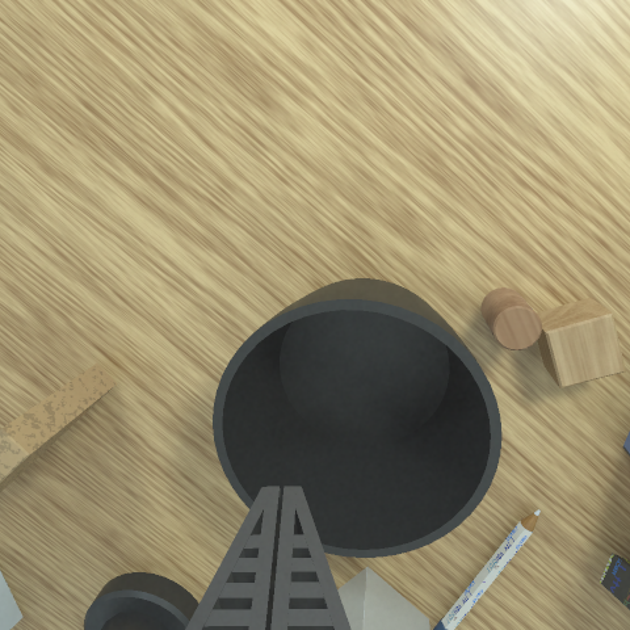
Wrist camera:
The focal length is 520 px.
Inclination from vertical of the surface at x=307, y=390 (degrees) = 90°
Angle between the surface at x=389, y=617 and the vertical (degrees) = 0°
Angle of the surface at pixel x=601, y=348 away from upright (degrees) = 90°
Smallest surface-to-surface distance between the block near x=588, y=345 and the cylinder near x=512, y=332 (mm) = 4 millimetres
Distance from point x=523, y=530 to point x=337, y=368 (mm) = 155 millimetres
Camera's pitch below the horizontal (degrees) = 71°
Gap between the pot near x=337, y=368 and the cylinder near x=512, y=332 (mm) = 15 millimetres
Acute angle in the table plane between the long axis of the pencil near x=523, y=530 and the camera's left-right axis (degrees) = 64°
